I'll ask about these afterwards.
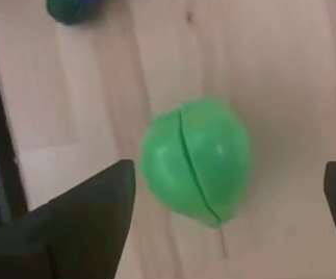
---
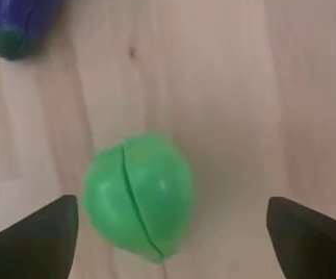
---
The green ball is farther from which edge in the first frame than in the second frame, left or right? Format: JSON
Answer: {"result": "left"}
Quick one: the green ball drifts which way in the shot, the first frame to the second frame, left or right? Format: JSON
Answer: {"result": "left"}
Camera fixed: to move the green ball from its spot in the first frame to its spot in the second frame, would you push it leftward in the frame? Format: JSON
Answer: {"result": "yes"}
